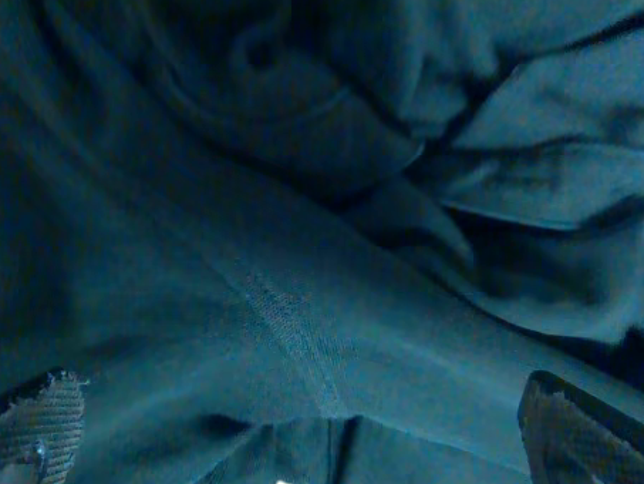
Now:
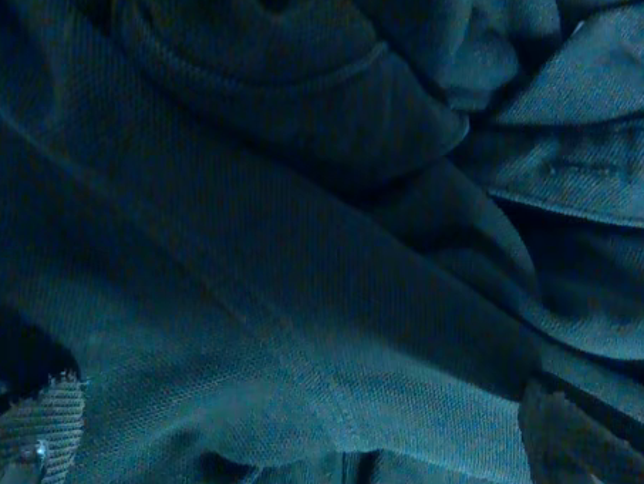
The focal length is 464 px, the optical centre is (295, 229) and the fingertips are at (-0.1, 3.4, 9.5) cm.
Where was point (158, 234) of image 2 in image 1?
[179, 229]
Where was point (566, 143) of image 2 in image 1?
[504, 163]
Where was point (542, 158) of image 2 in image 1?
[484, 175]
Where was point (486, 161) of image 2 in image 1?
[440, 178]
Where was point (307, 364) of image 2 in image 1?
[297, 335]
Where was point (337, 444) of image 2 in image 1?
[322, 409]
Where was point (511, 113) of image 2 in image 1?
[460, 139]
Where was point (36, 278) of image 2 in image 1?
[82, 268]
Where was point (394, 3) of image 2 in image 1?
[360, 56]
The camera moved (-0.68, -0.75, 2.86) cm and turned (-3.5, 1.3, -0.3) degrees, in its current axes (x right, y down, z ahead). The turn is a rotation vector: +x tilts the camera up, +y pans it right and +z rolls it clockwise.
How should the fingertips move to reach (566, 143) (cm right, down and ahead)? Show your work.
Same point in image 1: (504, 163)
Lens distortion: small
With the camera's turn undone = (504, 163) rotated by (3.5, -1.3, 0.3) degrees = (494, 136)
Disparity in x = 494 − 566 = -72 px
Pixels from centre = 494 − 295 = 199 px
Depth = (focal length × move right − pixels from centre × move ahead) / disparity = (464 × (-0.68) − 199 × 2.86) / (-72) = (-315.52 − 569.14) / (-72) = -884.66 / (-72) = 12.3 cm
Right of the camera = (x − centre x) × depth / focal length = (566 − 295) × 12.3 / 464 = 7.2 cm
Down from the camera = (y − centre y) × depth / focal length = (143 − 229) × 12.3 / 464 = -2.3 cm
Offset = (right, down, depth) − fingertips = (7.2, -2.3, 12.3) − (-0.1, 3.4, 9.5) = (7.3, -5.7, 2.8) cm
Between the fingers? no
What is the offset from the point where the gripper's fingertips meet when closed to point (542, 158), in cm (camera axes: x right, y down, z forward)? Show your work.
Same point in image 1: (484, 175)
Lens distortion: small
With the camera's turn undone = (484, 175) rotated by (3.5, -1.3, 0.3) degrees = (474, 148)
Disparity in x = 474 − 542 = -68 px
Pixels from centre = 474 − 295 = 179 px
Depth = (focal length × move right − pixels from centre × move ahead) / disparity = (464 × (-0.68) − 179 × 2.86) / (-68) = (-315.52 − 511.94) / (-68) = -827.46 / (-68) = 12.2 cm
Right of the camera = (x − centre x) × depth / focal length = (542 − 295) × 12.2 / 464 = 6.5 cm
Down from the camera = (y − centre y) × depth / focal length = (158 − 229) × 12.2 / 464 = -1.9 cm
Offset = (right, down, depth) − fingertips = (6.5, -1.9, 12.2) − (-0.1, 3.4, 9.5) = (6.6, -5.3, 2.7) cm
Between the fingers? no
